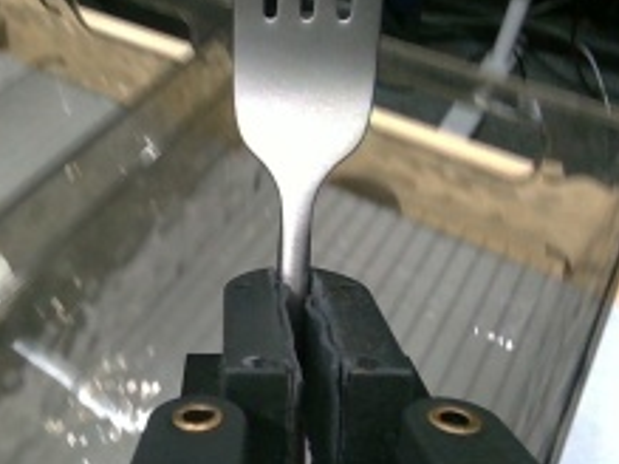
is the camera less than 6in away from pixel x=402, y=131
Return a boolean.
Answer: False
Judge whether pixel x=611, y=462 lies more than 22in away from the camera. Return a boolean.
Answer: False
Work out how far pixel x=462, y=222 is from the camera's viewpoint.
Answer: About 11.7in.
At what distance from the camera does pixel x=555, y=123 appear?
Answer: About 10.2in.
